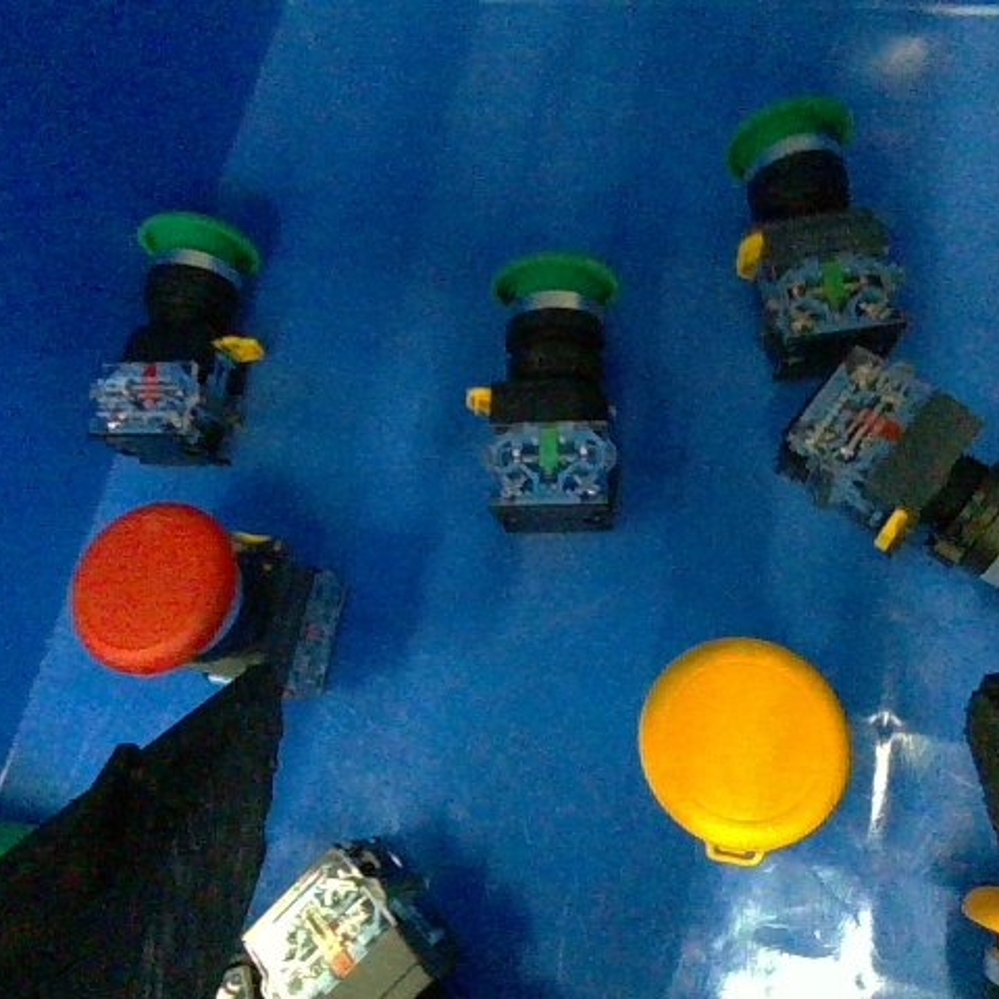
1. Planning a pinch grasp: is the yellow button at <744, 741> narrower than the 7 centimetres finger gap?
yes
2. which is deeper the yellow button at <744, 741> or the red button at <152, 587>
the red button
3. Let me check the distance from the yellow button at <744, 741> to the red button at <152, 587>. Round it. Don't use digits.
twelve centimetres
